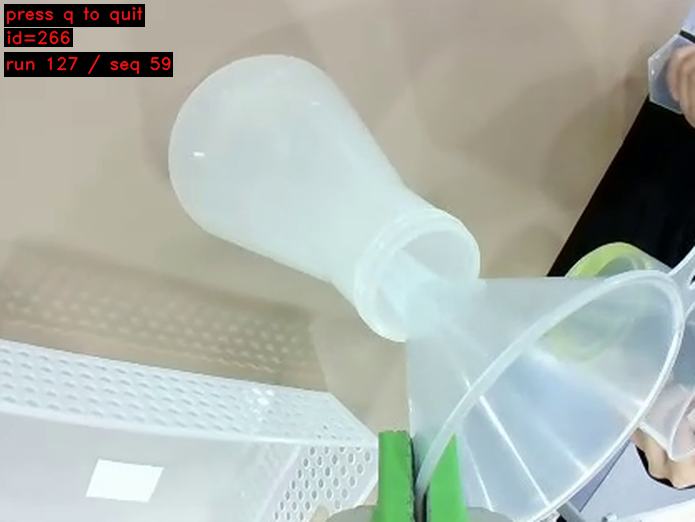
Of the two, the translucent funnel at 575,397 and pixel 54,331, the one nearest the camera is the translucent funnel at 575,397.
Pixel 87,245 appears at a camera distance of 30.6 centimeters.
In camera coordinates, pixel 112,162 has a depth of 29.5 centimeters.
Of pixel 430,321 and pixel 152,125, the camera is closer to pixel 430,321.
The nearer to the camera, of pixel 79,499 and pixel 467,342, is pixel 467,342.
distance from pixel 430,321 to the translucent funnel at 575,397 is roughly 5.5 centimeters
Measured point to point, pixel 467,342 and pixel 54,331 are 26.8 centimeters apart.
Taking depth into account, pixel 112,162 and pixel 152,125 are 2.8 centimeters apart.
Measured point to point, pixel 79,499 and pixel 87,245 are 19.1 centimeters apart.
